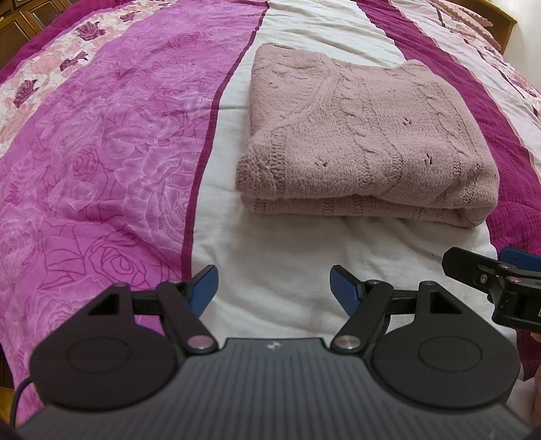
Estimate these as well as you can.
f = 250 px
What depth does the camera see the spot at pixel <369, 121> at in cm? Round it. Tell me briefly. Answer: Close to 17 cm.
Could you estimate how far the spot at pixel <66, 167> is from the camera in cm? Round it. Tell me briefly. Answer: Close to 21 cm.
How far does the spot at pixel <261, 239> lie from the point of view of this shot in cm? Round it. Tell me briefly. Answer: The depth is 19 cm.
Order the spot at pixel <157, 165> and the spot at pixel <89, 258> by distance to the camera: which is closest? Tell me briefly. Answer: The spot at pixel <89, 258>, it seems.
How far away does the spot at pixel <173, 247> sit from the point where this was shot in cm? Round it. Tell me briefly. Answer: Close to 18 cm.
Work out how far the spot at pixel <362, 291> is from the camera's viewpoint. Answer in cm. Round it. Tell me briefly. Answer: That's 9 cm.
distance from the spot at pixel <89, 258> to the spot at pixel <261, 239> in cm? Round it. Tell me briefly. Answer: Somewhere around 14 cm.
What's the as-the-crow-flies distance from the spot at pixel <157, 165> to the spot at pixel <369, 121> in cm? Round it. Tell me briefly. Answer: Around 19 cm, point to point.
